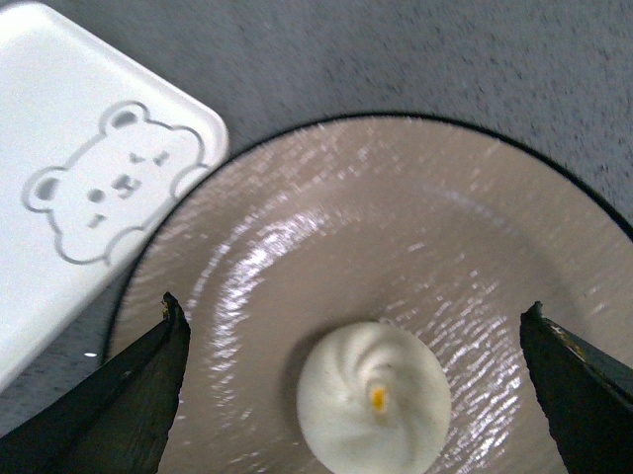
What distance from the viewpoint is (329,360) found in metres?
0.158

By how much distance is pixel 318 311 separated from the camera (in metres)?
0.182

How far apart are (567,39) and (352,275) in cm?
23.0

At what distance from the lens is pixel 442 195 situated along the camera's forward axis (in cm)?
18.7

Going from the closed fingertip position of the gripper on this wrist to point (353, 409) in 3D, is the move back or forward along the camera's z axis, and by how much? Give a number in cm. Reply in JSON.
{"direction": "forward", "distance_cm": 4.4}

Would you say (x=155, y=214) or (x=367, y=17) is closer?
(x=155, y=214)

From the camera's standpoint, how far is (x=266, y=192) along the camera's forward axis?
19.0 cm

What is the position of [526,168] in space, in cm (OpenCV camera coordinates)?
(9.3, -3.3, 17.3)

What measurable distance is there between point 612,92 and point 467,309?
0.184 meters

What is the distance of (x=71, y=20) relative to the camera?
1.117 ft

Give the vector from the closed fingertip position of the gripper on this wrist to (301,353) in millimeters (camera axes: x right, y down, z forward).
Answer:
(-16, 28, 73)

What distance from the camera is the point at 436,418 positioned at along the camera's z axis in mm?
144

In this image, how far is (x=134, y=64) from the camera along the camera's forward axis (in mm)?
293

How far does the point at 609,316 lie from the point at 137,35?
1.221ft

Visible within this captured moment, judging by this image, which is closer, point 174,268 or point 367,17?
point 174,268

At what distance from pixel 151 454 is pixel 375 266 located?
0.417 ft

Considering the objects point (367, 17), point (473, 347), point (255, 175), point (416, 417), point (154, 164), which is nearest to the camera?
point (416, 417)

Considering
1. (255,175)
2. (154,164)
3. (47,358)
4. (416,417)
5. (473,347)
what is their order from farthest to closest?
(154,164) > (47,358) > (255,175) > (473,347) > (416,417)

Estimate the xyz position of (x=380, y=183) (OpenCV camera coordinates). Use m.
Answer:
(0.031, -0.029, 0.193)

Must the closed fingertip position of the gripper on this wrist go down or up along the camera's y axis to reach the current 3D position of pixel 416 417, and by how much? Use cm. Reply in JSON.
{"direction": "down", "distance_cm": 4.2}

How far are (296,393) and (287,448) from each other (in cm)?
2.2

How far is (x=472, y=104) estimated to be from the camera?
250 millimetres

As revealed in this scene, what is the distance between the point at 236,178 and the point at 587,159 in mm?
198

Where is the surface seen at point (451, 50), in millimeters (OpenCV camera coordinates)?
(93, -133, 270)

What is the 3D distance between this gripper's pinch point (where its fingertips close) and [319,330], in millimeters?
80

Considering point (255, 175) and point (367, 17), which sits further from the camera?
point (367, 17)

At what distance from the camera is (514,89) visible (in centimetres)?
25.1
